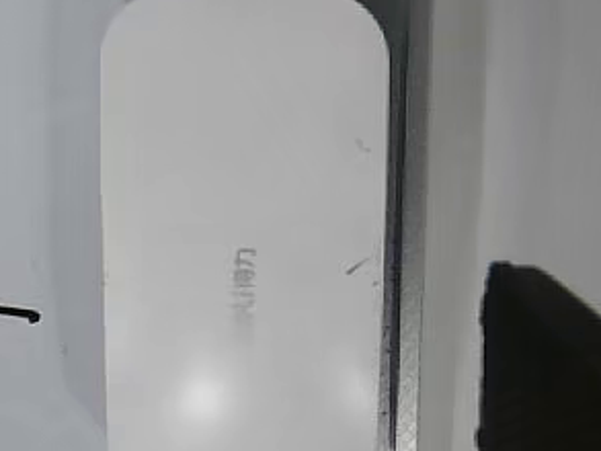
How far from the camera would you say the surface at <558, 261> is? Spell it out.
Twenty-six centimetres.
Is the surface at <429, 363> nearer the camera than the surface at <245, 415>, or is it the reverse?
The surface at <245, 415>.
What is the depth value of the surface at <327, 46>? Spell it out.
Twenty-one centimetres.
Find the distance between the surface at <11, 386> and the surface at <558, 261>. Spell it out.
Fourteen centimetres.
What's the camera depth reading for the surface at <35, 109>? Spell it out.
Twenty-four centimetres.
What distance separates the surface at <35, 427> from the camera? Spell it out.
Twenty-six centimetres.
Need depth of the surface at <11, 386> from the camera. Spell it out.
Twenty-six centimetres.
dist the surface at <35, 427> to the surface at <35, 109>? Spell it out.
Eight centimetres.
